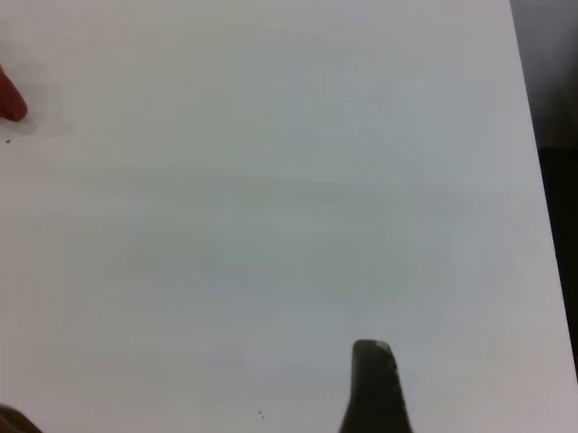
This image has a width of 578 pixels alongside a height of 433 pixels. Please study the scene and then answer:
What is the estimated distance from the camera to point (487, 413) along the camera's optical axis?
45.1cm

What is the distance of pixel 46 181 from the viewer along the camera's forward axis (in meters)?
0.535

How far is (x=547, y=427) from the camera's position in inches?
17.60

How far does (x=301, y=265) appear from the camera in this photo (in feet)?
1.656

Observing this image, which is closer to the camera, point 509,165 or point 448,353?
point 448,353

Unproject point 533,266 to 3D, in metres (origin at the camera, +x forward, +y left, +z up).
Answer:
(0.512, -0.214, -0.044)

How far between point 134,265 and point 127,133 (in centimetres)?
14.3

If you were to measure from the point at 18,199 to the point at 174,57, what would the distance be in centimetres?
21.8

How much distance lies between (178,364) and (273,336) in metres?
0.080

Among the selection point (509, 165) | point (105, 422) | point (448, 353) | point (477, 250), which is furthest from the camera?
point (509, 165)

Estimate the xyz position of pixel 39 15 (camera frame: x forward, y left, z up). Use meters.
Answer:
(0.637, 0.275, 0.221)

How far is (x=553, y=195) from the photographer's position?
40.28 inches

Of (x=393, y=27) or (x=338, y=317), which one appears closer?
(x=338, y=317)

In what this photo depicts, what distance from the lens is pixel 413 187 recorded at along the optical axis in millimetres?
547

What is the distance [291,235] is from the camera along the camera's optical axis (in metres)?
0.518

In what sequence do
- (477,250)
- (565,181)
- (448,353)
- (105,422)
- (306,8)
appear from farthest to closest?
1. (565,181)
2. (306,8)
3. (477,250)
4. (448,353)
5. (105,422)

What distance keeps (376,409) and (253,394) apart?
14.64 inches

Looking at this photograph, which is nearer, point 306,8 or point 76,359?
point 76,359

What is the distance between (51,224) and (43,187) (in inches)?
1.63

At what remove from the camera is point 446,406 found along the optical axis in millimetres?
452

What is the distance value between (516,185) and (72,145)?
1.396 ft

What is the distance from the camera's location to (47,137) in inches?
22.03

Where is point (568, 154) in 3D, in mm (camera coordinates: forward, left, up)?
(1082, -514, 114)
